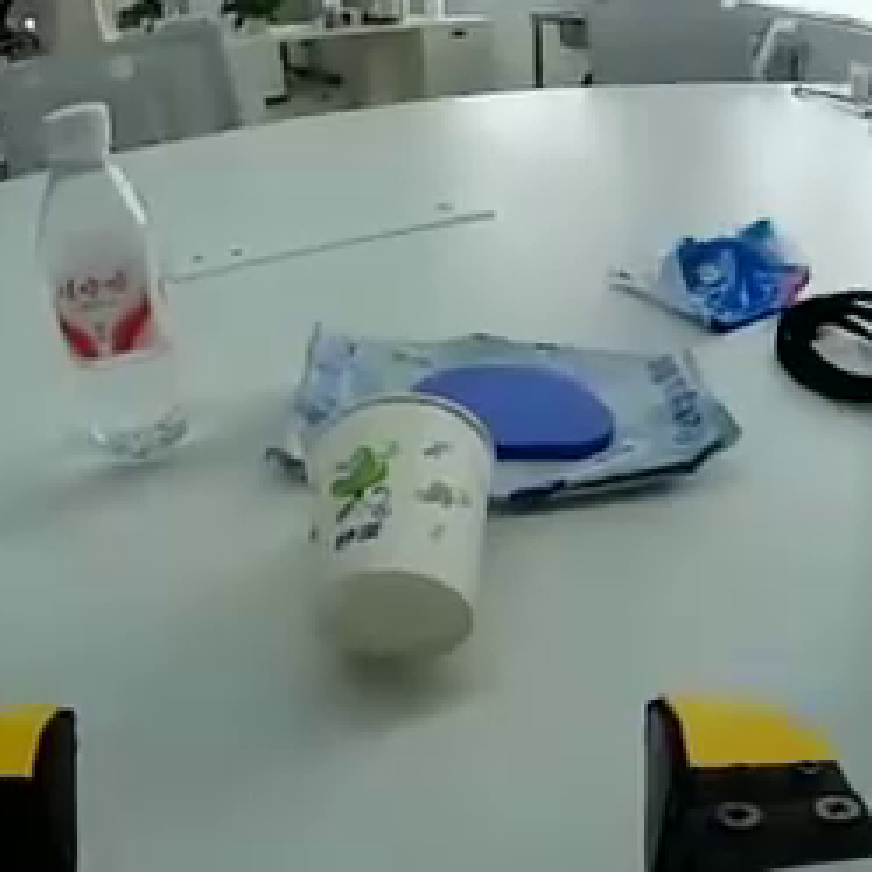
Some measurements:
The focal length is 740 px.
> To help someone find the blue packet located at (726, 281), should I tell them to look left of the blue disc in the image?
no
> Would the paper cup need a longer hook than the blue packet located at (726, 281) to pull it in to the camera?
no
> From the camera's view, the space between the blue packet located at (726, 281) and the blue disc lies on which side of the blue disc, left or right?
right
> Would a line sliding down from the top of the photo reach the paper cup before the blue packet located at (726, 281)?
no
